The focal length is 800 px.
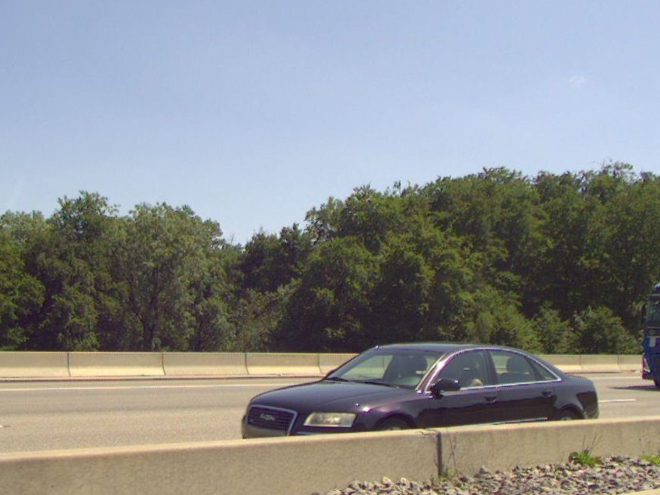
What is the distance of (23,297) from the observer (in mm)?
73772

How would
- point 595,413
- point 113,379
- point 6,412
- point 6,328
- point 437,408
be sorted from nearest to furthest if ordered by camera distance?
point 595,413
point 437,408
point 6,412
point 113,379
point 6,328

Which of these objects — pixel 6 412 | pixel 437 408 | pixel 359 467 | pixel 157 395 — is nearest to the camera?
pixel 359 467

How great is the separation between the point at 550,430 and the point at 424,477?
164cm

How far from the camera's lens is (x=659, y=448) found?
7.56 m

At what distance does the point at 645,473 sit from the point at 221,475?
3.21 metres

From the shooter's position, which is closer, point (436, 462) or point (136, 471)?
point (136, 471)

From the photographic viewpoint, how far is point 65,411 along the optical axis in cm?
1310

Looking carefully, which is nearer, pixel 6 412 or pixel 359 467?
pixel 359 467

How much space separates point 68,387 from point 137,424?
23.7 feet

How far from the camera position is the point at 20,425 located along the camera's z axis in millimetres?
11017

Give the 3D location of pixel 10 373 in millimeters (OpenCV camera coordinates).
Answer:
(-9312, 3470, 21848)

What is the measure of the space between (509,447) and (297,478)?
6.88ft

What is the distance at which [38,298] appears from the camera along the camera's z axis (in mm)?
73897

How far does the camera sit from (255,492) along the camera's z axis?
467cm

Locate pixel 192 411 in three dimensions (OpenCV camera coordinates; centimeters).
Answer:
(-246, 283, 1401)

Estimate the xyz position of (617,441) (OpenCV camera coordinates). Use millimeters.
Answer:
(2412, 1626, 7365)

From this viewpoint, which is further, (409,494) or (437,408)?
(437,408)

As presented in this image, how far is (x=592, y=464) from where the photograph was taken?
21.0 feet

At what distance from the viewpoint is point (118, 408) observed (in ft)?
45.7

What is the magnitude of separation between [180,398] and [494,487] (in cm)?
1185

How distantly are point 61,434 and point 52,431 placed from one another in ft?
1.10

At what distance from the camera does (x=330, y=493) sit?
4963mm
